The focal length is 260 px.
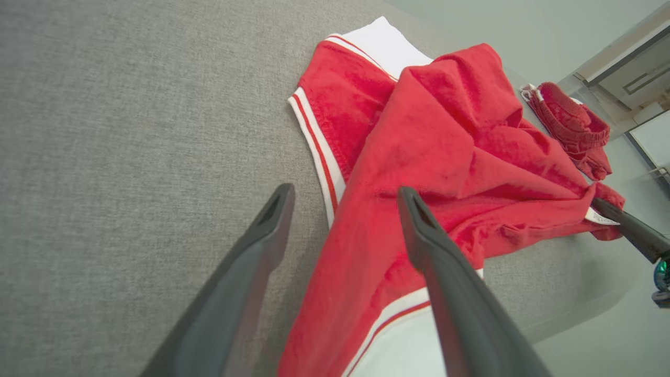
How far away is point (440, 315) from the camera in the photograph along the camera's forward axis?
0.067 m

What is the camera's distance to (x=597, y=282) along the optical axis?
0.950 feet

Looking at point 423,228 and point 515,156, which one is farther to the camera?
point 515,156

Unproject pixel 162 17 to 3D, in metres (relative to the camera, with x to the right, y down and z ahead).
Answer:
(-0.111, -0.105, 0.159)

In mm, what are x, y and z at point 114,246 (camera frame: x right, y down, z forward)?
(-93, 28, 104)

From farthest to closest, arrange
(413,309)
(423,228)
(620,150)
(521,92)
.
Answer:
(620,150), (521,92), (413,309), (423,228)

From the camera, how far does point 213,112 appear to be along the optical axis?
145 millimetres

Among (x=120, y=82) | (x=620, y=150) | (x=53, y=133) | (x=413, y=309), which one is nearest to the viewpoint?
(x=53, y=133)

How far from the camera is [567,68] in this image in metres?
0.940

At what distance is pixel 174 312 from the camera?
0.107 meters

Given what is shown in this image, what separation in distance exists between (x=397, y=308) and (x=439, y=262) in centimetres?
9.7

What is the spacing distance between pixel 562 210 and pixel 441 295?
24.2cm

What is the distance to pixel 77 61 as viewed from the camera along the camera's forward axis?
0.405 ft

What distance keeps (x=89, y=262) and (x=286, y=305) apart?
0.086m

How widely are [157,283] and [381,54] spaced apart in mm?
252

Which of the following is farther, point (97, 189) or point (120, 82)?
point (120, 82)

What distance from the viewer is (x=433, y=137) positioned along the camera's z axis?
0.534 ft

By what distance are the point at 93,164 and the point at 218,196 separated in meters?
0.055

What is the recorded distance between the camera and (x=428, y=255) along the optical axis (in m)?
0.074

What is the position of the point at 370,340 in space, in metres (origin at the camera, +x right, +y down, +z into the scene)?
(0.020, 0.090, 0.142)

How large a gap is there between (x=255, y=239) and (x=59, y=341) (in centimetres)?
9.1

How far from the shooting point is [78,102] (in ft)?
0.383
